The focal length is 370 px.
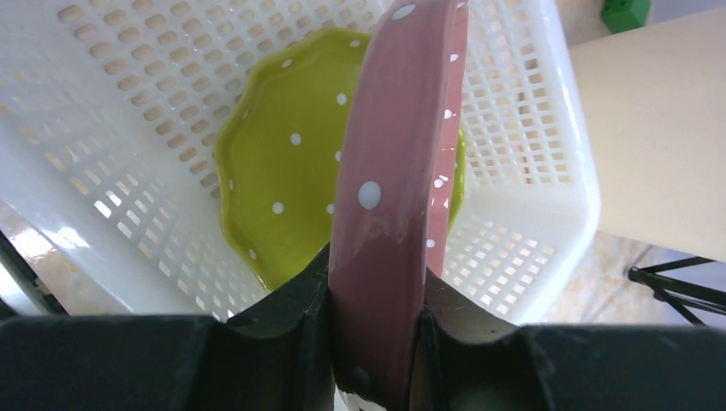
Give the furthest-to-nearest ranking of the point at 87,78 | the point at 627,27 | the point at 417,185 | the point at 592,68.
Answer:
the point at 627,27
the point at 592,68
the point at 87,78
the point at 417,185

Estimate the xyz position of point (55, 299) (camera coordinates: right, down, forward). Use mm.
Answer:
(-173, 52, 201)

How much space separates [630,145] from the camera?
29.5cm

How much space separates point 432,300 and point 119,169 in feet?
0.659

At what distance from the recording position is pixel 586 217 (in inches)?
11.11

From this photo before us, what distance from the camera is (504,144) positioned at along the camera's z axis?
0.982 ft

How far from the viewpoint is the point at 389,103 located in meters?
0.084

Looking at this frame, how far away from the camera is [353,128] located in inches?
3.45

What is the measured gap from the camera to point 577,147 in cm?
25.9

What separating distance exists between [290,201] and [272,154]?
31 millimetres

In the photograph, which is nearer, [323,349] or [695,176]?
[323,349]

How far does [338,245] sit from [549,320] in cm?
47.3

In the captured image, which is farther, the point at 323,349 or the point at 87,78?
the point at 87,78

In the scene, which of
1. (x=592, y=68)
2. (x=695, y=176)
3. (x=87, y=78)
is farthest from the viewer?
(x=592, y=68)

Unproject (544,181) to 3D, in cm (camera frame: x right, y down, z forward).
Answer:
(13.9, -1.9, 29.4)

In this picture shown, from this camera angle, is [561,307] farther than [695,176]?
Yes

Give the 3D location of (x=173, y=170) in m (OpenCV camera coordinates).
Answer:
(-0.118, -0.021, 0.221)

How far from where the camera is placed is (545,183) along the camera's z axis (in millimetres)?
293

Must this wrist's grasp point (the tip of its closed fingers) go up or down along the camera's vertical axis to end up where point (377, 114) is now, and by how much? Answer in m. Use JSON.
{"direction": "up", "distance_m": 0.040}

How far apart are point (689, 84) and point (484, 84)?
13.7 centimetres

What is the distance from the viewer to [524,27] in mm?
240

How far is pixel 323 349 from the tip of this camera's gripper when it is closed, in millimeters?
68

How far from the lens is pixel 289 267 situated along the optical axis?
234mm

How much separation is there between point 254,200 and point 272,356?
0.192m

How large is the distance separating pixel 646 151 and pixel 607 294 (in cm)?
34.3

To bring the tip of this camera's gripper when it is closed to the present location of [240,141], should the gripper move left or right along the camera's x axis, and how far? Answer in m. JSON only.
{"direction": "left", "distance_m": 0.077}

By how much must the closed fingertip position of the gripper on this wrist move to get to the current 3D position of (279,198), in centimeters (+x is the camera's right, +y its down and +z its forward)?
(-5.5, -2.4, 7.9)
